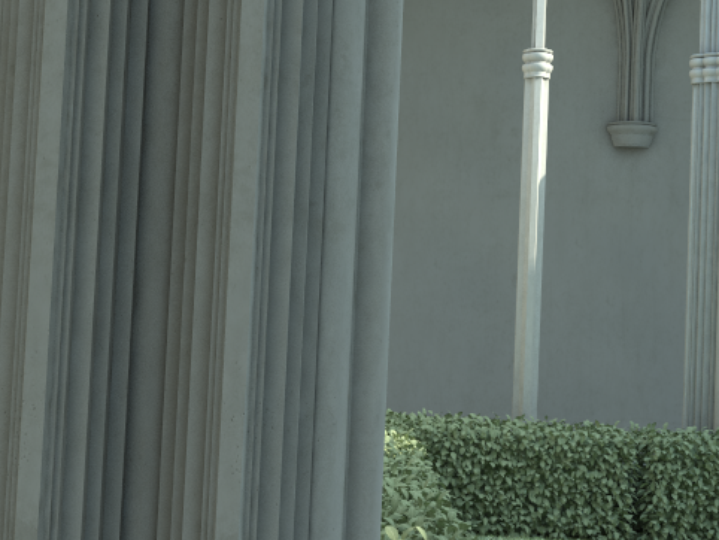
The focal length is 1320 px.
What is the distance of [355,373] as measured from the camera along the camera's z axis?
117 inches

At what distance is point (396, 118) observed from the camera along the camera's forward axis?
3.02 m

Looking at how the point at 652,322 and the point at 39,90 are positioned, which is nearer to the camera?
the point at 39,90

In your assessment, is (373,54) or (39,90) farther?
(373,54)

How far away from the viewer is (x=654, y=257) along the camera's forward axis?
51.5ft

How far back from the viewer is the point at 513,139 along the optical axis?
15722 mm

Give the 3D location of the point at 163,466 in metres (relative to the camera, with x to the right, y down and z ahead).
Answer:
(-0.42, 0.42, 2.85)

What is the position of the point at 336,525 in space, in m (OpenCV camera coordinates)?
(-0.05, 0.55, 2.90)

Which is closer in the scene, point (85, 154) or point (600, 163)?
point (85, 154)

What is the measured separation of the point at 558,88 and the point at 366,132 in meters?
13.1

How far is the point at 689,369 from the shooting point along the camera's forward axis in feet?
37.7

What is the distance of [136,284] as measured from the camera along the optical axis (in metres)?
2.89

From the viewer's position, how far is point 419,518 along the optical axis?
202 inches

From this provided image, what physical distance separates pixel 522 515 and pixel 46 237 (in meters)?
8.29

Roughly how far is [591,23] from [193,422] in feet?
45.1

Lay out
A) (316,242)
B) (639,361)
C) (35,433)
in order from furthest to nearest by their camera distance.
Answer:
(639,361) > (316,242) > (35,433)

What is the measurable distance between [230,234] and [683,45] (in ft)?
45.7

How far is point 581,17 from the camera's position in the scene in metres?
15.8

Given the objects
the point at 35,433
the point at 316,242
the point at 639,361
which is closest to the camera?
the point at 35,433

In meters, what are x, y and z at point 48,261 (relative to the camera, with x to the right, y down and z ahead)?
(-0.64, -0.02, 2.69)

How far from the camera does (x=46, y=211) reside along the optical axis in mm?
2689

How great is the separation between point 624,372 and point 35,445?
13.5m

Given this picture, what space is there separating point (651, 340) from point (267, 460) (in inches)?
528
